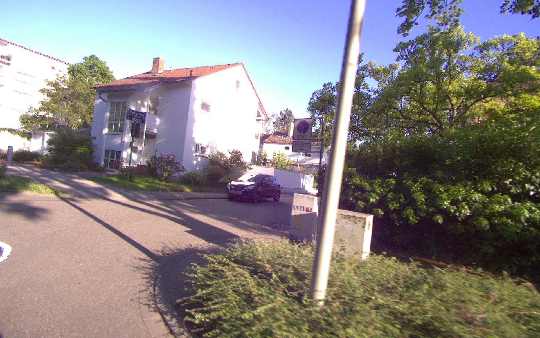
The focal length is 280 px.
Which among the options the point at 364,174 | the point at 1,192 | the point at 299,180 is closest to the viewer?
the point at 364,174

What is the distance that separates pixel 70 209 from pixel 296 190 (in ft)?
69.1

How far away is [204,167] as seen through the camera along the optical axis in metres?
19.7

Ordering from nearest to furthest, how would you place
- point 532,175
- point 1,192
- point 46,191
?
point 532,175 → point 1,192 → point 46,191

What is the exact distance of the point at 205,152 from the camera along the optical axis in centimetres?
1986

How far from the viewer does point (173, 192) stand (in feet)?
44.8

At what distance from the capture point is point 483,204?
5377 mm

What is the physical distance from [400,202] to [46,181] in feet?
42.8

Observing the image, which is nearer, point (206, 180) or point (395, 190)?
point (395, 190)

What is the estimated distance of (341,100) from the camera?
2.38 meters

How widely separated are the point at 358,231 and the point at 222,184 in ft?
47.9

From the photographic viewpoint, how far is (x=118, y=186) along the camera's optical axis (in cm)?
1254

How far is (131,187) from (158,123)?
7.57 metres

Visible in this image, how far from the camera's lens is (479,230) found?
17.2 ft

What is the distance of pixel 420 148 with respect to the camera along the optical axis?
6987 mm

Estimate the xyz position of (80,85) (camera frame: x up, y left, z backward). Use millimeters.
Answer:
(11592, 25350, -36808)

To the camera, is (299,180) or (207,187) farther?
(299,180)

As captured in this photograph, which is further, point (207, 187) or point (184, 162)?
point (184, 162)

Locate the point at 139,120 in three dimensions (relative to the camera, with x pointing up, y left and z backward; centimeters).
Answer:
(220, 541, -1138)

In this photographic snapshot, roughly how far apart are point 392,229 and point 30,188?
1098 centimetres

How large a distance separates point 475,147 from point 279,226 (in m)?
5.45

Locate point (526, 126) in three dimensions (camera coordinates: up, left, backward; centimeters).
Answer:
(96, -515, -560)

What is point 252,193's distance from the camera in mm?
13795
